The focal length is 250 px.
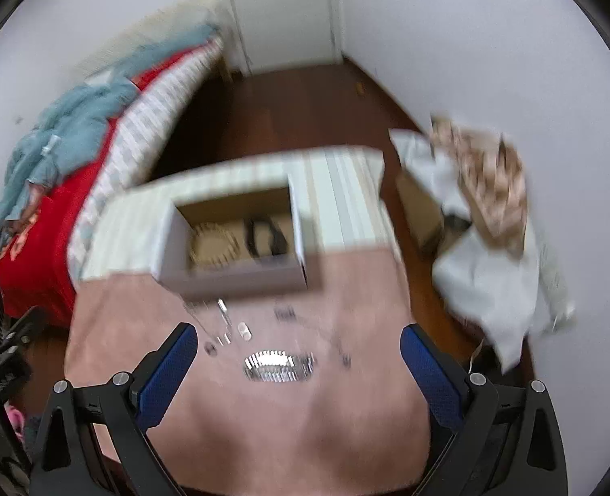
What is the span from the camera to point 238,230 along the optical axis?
1.205ft

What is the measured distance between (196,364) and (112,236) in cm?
33.1

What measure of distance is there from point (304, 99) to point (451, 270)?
138.3 centimetres

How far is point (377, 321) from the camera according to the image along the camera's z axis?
0.935 feet

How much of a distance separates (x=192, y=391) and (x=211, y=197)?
261 millimetres

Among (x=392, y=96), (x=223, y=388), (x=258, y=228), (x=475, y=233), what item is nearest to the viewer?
(x=223, y=388)

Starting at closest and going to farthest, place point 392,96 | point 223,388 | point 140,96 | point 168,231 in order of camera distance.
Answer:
point 223,388 → point 168,231 → point 140,96 → point 392,96

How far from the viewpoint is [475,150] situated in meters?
0.637

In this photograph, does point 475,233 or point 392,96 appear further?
point 392,96

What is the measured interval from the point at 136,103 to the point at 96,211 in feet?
1.881

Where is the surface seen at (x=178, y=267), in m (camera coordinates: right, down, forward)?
(-0.178, 0.027, 0.319)

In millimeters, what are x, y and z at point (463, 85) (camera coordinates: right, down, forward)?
(579, -592, 618)

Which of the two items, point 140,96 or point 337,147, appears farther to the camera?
point 337,147

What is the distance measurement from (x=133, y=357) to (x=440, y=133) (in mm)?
1029

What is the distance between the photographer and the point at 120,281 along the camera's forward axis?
34.2 centimetres

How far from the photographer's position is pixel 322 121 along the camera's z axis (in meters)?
1.274

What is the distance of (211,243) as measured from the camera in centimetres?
36.0

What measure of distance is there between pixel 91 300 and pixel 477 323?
86.7cm

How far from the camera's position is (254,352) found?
27.8 centimetres

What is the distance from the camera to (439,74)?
2.386 ft

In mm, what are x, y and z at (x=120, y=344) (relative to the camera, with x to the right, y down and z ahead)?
(-284, 148, 286)

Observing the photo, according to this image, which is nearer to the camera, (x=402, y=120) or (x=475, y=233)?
(x=475, y=233)

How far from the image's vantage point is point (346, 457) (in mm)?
204
